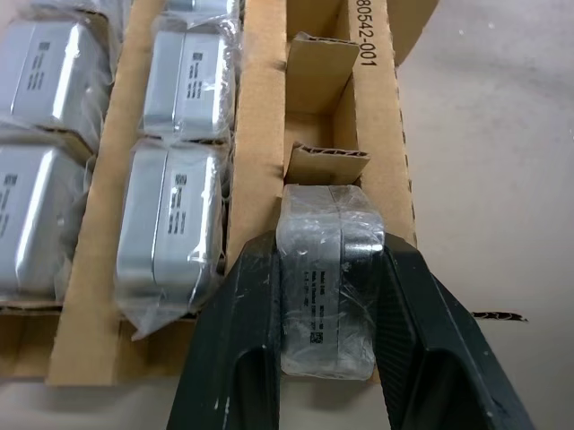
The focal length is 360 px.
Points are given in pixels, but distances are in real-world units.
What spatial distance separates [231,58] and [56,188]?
0.068m

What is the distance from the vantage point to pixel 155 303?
90 mm

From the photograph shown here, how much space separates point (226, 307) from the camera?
0.064m

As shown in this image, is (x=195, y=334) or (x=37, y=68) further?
(x=37, y=68)

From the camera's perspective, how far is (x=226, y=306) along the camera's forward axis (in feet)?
0.212

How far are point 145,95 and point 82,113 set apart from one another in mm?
20

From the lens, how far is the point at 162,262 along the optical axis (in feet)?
0.288

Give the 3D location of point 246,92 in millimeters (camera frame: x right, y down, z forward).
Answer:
(-15, -43, 123)

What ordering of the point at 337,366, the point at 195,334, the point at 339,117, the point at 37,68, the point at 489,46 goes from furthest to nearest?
the point at 489,46, the point at 339,117, the point at 37,68, the point at 337,366, the point at 195,334

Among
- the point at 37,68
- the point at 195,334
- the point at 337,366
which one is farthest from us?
the point at 37,68

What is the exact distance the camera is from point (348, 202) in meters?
0.088

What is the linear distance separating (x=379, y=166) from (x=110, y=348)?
9.5cm

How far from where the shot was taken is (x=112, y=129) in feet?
0.365

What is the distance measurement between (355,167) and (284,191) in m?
0.024

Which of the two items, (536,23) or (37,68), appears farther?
(536,23)

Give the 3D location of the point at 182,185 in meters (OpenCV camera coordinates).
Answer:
(-0.028, -0.008, 0.095)

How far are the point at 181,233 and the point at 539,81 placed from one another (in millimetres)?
213

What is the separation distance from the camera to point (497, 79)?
0.193m

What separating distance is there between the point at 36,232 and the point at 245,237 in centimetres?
5.4

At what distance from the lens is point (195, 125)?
0.339 ft

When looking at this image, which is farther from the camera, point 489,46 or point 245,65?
point 489,46

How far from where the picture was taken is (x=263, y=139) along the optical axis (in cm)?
11.7

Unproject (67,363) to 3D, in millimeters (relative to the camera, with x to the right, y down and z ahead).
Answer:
(-56, 37, 89)
